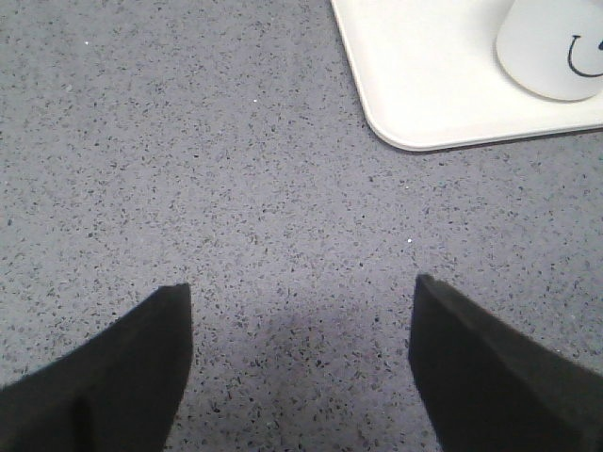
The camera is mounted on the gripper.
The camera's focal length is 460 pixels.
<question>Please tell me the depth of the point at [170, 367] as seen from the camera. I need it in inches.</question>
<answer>4.0</answer>
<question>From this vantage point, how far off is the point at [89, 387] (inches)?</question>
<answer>2.8</answer>
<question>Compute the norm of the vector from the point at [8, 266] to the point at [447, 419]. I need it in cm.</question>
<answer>25.3</answer>
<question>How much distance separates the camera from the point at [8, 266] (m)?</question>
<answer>0.259</answer>
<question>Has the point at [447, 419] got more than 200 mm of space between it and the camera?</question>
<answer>no</answer>
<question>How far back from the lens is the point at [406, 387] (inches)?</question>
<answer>9.5</answer>
